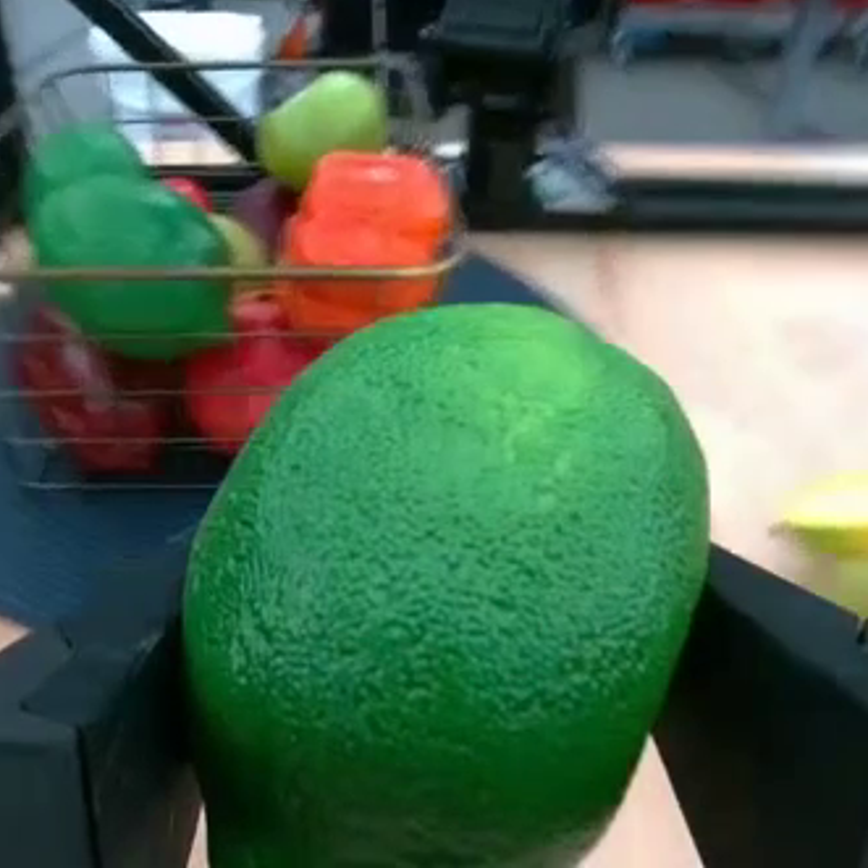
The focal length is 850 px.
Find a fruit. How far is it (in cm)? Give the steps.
Position in the image: (329, 119)
Endpoints: (261, 155), (383, 96)
Span in pixels = √((383 − 261)² + (155 − 96)²) = 136 px
Physical span ≈ 7.6 cm
Distance from the camera = focal length × physical span ÷ span in pixels = 850 × 7.6 ÷ 136 = 47.5 cm
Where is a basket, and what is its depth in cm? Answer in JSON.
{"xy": [114, 407], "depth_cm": 35.9}
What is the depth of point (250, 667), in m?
0.069
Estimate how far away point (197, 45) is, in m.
2.035
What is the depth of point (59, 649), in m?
0.068
